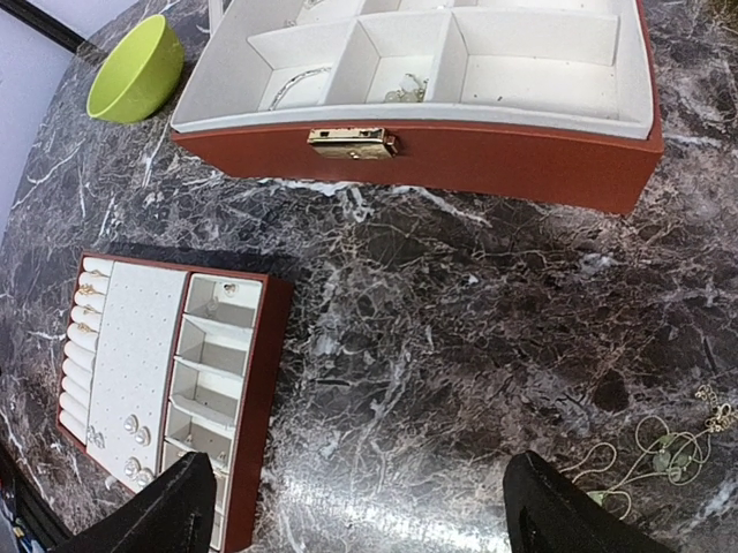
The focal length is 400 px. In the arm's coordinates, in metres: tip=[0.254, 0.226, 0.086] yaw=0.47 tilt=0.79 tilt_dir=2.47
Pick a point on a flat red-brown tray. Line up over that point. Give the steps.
Flat red-brown tray: pixel (140, 347)
Going straight down, the gripper lands at: (429, 436)
Error right in the image ≈ -0.174 m
Error up in the image ≈ 0.040 m
Image right, in the arm's axes = (cos(yaw), sin(yaw)) = (cos(0.47), sin(0.47)) = (0.892, 0.453)
Image up, in the arm's axes = (-sin(yaw), cos(yaw)) = (-0.453, 0.892)
Move = error right × image right + error up × image up = -0.174 × (0.892, 0.453) + 0.040 × (-0.453, 0.892) = (-0.173, -0.043) m
Target = tip + move = (0.254, 0.226) + (-0.173, -0.043) = (0.081, 0.183) m
Distance to move = √((-0.173)² + (-0.043)²) = 0.178 m
Lined up before the move (within 0.02 m)? 0.178 ≥ 0.02, so no
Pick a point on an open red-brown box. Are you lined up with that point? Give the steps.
Open red-brown box: pixel (484, 161)
Going straight down, the gripper lands at: (429, 436)
Error right in the image ≈ 0.036 m
Error up in the image ≈ 0.105 m
Image right, in the arm's axes = (cos(yaw), sin(yaw)) = (cos(0.47), sin(0.47)) = (0.892, 0.453)
Image up, in the arm's axes = (-sin(yaw), cos(yaw)) = (-0.453, 0.892)
Move = error right × image right + error up × image up = 0.036 × (0.892, 0.453) + 0.105 × (-0.453, 0.892) = (-0.015, 0.110) m
Target = tip + move = (0.254, 0.226) + (-0.015, 0.110) = (0.239, 0.336) m
Distance to move = √((-0.015)² + 0.110²) = 0.111 m
Lined up (within 0.02 m)? 0.111 ≥ 0.02, so no
